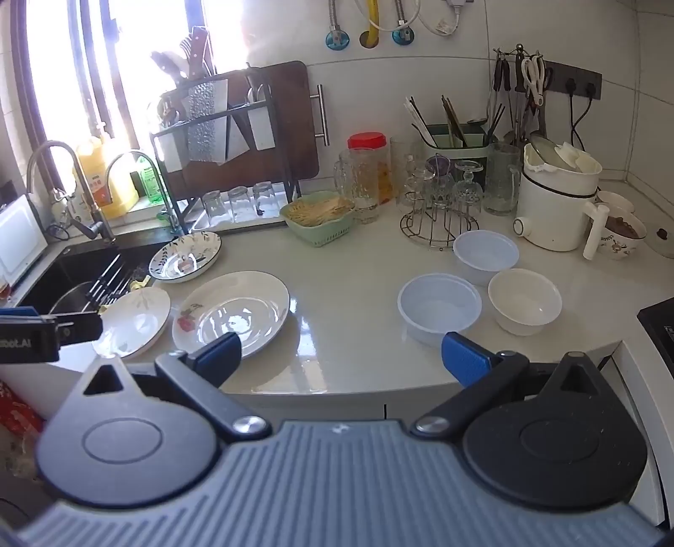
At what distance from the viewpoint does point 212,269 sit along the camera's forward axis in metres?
0.61

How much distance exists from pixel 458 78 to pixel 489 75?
0.09 metres

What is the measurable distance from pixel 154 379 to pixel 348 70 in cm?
74.9

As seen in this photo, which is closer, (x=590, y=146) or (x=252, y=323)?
(x=252, y=323)

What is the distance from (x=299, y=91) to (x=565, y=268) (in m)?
0.68

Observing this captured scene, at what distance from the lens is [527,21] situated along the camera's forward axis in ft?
1.72

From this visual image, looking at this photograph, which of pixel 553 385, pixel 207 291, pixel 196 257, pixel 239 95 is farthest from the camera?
pixel 196 257

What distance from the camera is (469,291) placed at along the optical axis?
42.1cm

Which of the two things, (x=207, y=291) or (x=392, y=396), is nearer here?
(x=392, y=396)

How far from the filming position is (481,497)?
1.33 inches

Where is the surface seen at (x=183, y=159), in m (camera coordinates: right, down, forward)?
(-0.357, -0.221, 0.614)

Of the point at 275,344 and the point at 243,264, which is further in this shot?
the point at 243,264

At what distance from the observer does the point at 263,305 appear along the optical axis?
496 millimetres

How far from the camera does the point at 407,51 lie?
612 millimetres

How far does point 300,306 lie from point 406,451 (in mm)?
459

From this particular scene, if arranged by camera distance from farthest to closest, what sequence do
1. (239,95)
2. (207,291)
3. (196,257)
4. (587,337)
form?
(196,257)
(239,95)
(207,291)
(587,337)

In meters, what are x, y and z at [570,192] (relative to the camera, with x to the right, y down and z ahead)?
(0.408, -0.117, 0.437)

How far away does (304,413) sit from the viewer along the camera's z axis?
1.227 ft

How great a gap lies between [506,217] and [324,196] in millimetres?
422

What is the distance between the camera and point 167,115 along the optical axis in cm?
54.9

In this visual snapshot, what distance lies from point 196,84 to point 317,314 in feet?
1.68

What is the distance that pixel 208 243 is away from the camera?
0.68 meters

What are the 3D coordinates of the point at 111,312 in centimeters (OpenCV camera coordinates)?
(-45.2, 10.9, 48.4)
